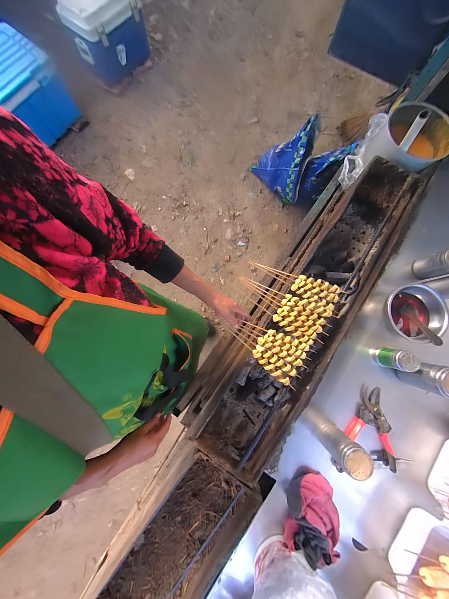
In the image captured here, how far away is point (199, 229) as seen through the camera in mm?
1385

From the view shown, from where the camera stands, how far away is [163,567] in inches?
20.61

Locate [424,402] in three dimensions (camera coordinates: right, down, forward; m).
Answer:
(0.591, 0.305, 0.578)

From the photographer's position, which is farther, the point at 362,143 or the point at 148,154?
the point at 148,154

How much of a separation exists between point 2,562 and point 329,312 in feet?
6.991

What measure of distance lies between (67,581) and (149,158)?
2605 millimetres

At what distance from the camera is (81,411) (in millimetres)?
216

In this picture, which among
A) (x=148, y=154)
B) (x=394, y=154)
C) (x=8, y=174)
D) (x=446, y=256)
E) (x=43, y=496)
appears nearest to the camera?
(x=8, y=174)

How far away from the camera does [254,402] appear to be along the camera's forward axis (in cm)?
59.8

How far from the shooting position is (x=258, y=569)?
0.455m

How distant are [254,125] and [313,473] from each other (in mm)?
1916

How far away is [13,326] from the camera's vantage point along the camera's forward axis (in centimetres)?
15.1

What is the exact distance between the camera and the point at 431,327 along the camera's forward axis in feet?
1.704

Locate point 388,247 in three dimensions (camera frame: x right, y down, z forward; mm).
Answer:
(493, -156, 589)

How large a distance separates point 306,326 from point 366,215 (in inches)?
18.97

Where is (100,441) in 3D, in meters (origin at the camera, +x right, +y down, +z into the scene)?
(-0.174, 0.200, 0.274)

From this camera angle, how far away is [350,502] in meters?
0.541

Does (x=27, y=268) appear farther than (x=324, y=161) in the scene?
No

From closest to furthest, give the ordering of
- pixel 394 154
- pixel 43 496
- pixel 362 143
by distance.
pixel 43 496, pixel 394 154, pixel 362 143

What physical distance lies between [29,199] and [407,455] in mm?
883

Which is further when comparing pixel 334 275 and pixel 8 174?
pixel 334 275

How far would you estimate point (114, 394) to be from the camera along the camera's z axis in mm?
247

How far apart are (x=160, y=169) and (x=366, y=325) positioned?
5.122 ft
